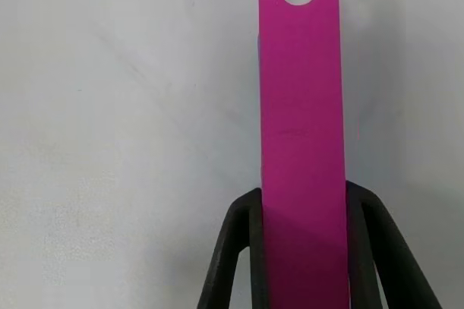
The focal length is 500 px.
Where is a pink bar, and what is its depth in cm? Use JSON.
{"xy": [299, 41], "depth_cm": 11.8}
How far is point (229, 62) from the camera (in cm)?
14.5
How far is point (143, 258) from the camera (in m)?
0.140
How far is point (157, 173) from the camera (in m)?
0.143
